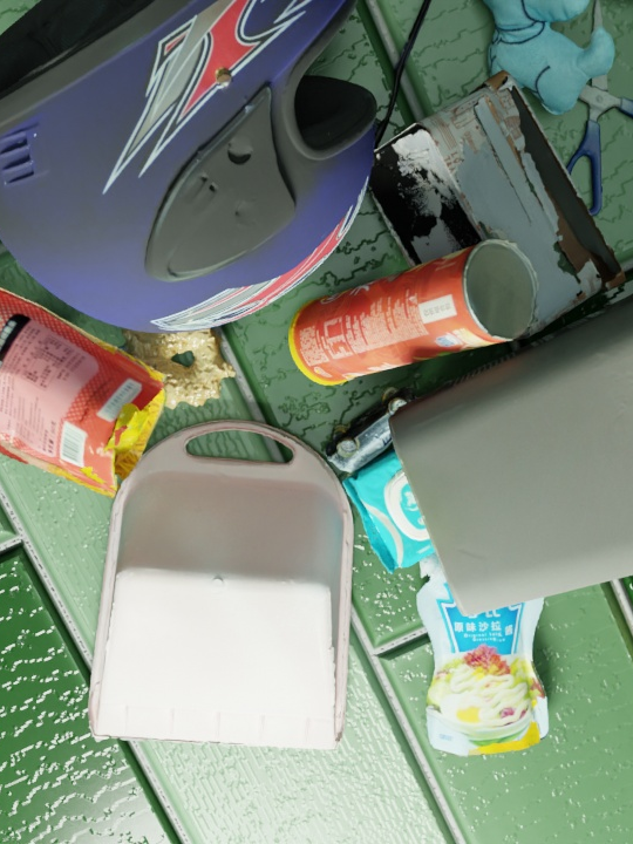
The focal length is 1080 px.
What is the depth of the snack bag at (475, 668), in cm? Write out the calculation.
Edge pixels: (435, 557), (444, 751)
Actual size across the view ≈ 17.0 cm
Size in pixels = √((444 - 435)² + (751 - 557)²) = 194 px
Depth = focal length × actual size / size in pixels = 1080 × 17.0 / 194 = 94.6 cm
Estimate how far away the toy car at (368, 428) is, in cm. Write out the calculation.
Edge pixels: (329, 463), (411, 399)
Actual size across the view ≈ 8.7 cm
Size in pixels = √((411 - 329)² + (463 - 399)²) = 104 px
Depth = focal length × actual size / size in pixels = 1080 × 8.7 / 104 = 90.3 cm
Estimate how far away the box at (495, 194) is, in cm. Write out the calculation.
Edge pixels: (421, 119), (544, 329)
Actual size across the view ≈ 18.6 cm
Size in pixels = √((544 - 421)² + (329 - 119)²) = 243 px
Depth = focal length × actual size / size in pixels = 1080 × 18.6 / 243 = 82.7 cm
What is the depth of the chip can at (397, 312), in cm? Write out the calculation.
Edge pixels: (294, 362), (535, 277)
Actual size across the view ≈ 18.8 cm
Size in pixels = √((535 - 294)² + (362 - 277)²) = 256 px
Depth = focal length × actual size / size in pixels = 1080 × 18.8 / 256 = 79.3 cm
